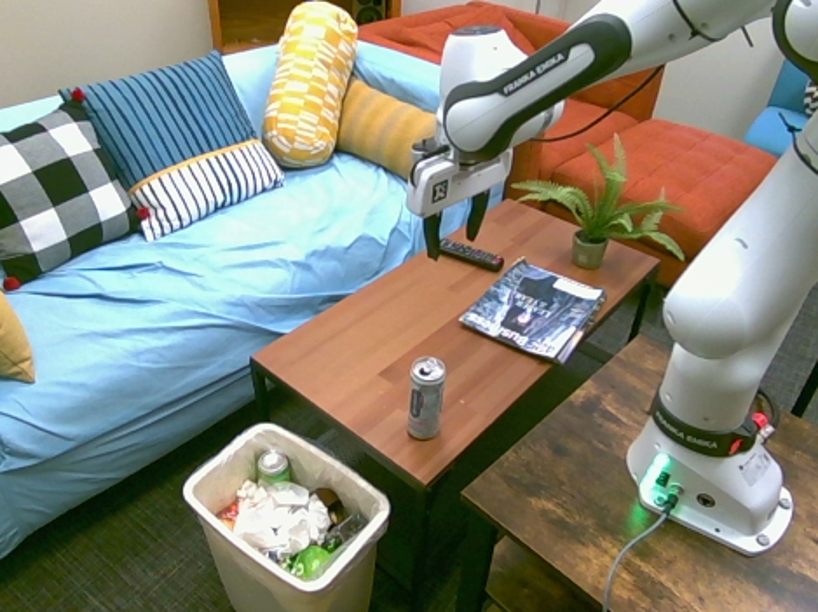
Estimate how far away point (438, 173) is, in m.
0.98
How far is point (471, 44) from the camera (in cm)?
89.6
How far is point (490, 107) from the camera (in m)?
0.81
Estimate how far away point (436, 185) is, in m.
1.00
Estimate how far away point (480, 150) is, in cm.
84.3
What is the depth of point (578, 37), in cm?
72.8
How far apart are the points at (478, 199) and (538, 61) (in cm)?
35.5
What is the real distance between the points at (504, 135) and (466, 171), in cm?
21.0
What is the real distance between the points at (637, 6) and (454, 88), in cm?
28.1
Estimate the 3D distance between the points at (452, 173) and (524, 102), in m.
0.23
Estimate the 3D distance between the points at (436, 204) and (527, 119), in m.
0.24
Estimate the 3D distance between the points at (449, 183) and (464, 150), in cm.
15.9
